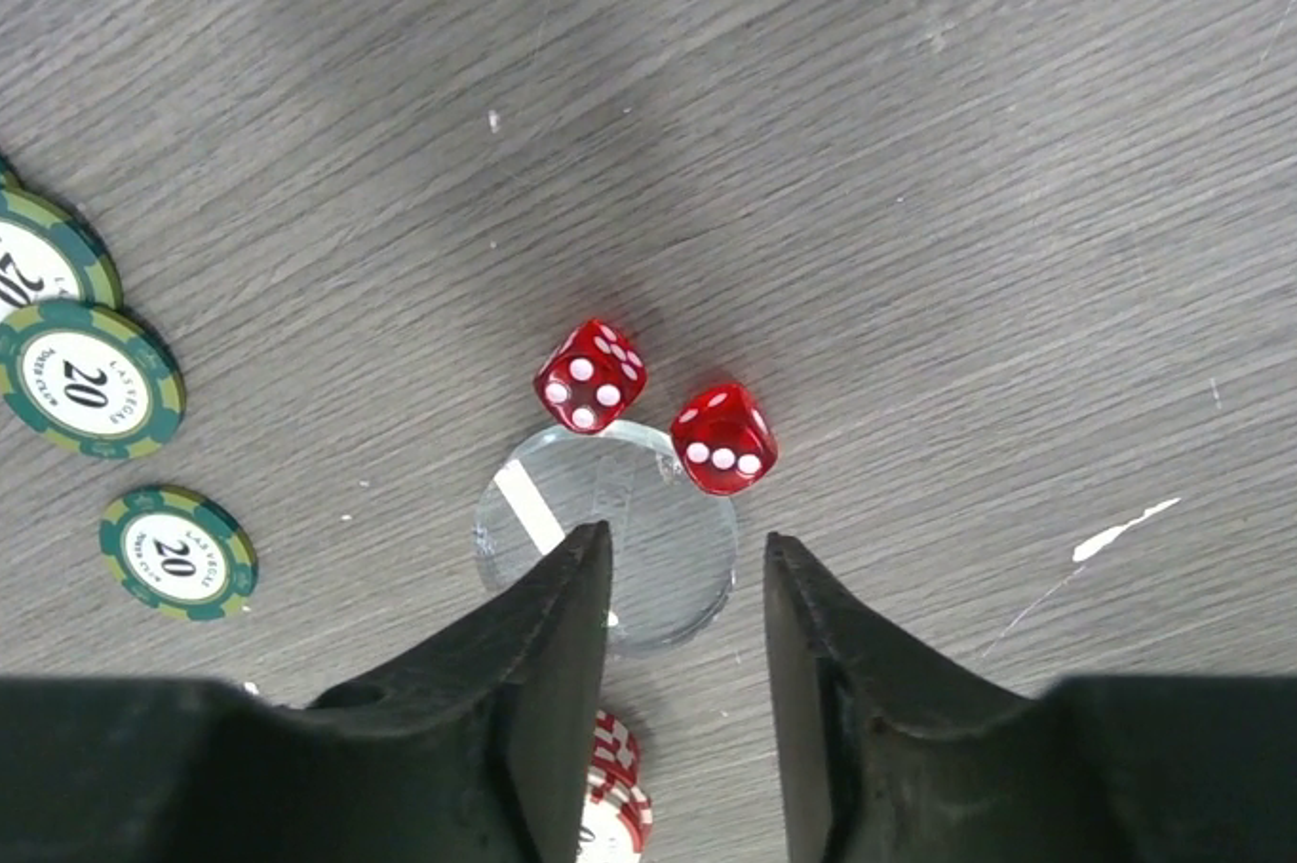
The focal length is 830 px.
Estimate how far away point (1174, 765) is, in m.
0.032
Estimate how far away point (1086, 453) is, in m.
0.184
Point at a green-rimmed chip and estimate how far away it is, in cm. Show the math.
Pixel: (175, 546)
Edge pixels: (101, 529), (255, 576)
Size in the image = sqrt((255 - 101)^2 + (576 - 529)^2) = 161 px
Actual size ≈ 4.0 cm
Depth = focal length * actual size / size in the image = 830 * 4.0 / 161 = 20.6 cm
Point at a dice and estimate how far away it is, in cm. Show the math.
Pixel: (590, 381)
Edge pixels: (554, 414), (628, 341)
Size in the image = sqrt((628 - 554)^2 + (414 - 341)^2) = 104 px
Actual size ≈ 2.2 cm
Depth = focal length * actual size / size in the image = 830 * 2.2 / 104 = 17.6 cm
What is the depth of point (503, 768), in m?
0.073
